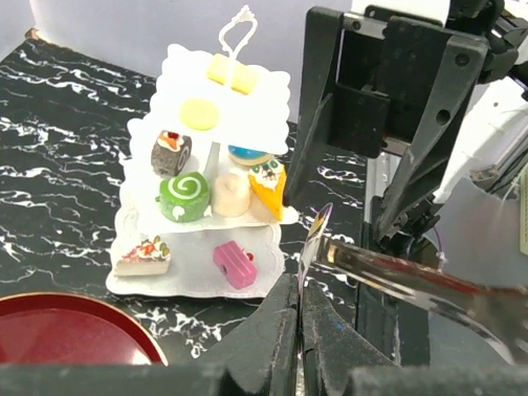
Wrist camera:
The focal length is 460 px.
Input: As the image shows it, is the green swirl roll left or right of the red tray seen at (40, 327)?
Output: right
Input: In this photo, which way must the white tiered stand seen at (253, 124) travel vertically to reach the red tray seen at (40, 327): up or down?
Output: down
Input: Based on the photo, is the green swirl roll narrow enough to grip with fingers that open to 3 centimetres? Return a boolean.
Output: false
Input: Is the red tray seen at (40, 327) positioned on the right or on the left of the white tiered stand seen at (253, 124), as seen in the image?
Output: left
Input: On the screen, to get to the green swirl roll, which vertical direction does the white tiered stand seen at (253, 124) need to take?
Output: down
